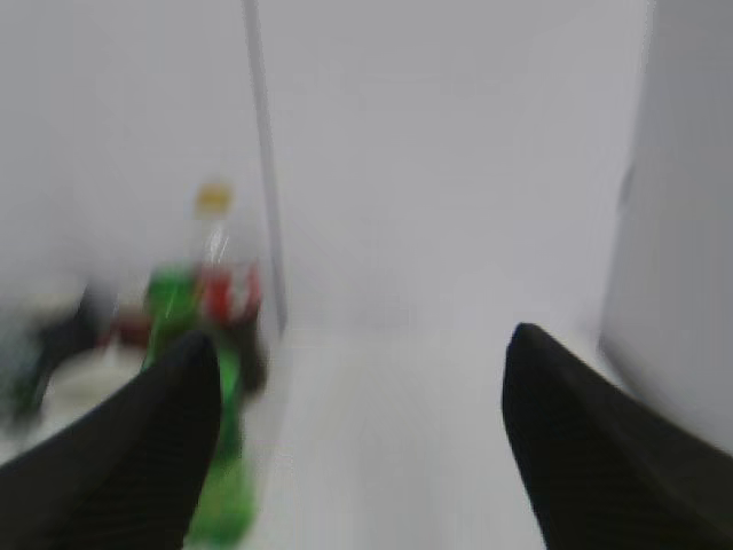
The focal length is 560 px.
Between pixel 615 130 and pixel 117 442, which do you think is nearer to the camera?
pixel 117 442

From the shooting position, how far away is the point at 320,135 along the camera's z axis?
59.7 centimetres

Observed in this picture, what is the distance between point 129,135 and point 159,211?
9.0 centimetres

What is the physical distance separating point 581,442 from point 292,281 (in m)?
0.61

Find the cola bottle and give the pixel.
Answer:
[228,292]

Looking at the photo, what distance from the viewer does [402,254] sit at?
65.7 cm

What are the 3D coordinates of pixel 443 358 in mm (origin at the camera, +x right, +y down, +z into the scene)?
(71, 99, 534)

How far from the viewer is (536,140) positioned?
0.58 meters

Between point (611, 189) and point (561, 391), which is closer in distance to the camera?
point (561, 391)

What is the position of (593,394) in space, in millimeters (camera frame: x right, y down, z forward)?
(35, 22, 88)

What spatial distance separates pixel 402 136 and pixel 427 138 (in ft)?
0.09

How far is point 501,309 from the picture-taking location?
680 mm

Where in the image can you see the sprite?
(228, 500)

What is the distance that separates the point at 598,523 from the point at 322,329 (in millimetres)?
505

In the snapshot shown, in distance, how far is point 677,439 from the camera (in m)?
0.08

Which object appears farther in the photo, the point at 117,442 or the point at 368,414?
the point at 368,414

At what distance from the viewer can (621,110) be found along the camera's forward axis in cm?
56.5

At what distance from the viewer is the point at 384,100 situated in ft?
1.89

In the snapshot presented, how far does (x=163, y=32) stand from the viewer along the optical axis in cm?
55.5
